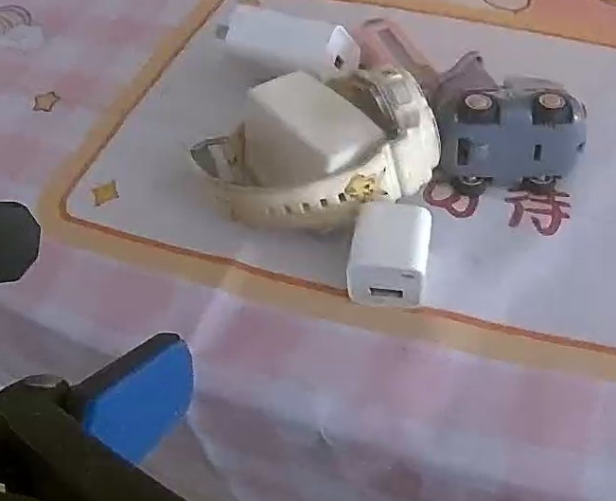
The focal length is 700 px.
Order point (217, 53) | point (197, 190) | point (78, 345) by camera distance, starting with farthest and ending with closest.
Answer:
point (217, 53) > point (197, 190) > point (78, 345)

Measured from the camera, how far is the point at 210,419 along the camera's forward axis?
246 millimetres

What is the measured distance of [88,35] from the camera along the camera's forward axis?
38.7cm

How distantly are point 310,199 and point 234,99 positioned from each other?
10.5 centimetres

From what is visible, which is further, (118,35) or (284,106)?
(118,35)

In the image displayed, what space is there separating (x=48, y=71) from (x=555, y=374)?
0.304m

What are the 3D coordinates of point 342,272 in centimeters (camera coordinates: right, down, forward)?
(1.3, 0.8, 26.8)

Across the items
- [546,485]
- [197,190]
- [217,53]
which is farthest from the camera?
[217,53]

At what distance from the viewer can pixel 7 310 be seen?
0.898 feet

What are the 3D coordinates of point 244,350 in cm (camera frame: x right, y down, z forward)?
(-2.3, 3.6, 25.1)

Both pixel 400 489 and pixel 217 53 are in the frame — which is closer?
pixel 400 489

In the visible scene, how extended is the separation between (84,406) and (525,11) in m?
0.348

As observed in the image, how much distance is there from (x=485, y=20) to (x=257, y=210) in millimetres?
188

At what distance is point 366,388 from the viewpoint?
0.237 m

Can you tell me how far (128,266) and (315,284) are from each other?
77mm

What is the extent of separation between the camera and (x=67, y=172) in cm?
31.6

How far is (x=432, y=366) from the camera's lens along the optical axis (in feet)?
0.786

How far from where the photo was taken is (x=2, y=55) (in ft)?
1.263

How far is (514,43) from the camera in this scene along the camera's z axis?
348 millimetres

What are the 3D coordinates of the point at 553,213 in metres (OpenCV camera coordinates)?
(0.100, -0.014, 0.276)

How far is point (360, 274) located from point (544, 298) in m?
0.070

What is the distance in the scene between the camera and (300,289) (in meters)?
0.265

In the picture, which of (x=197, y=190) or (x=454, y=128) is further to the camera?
(x=197, y=190)
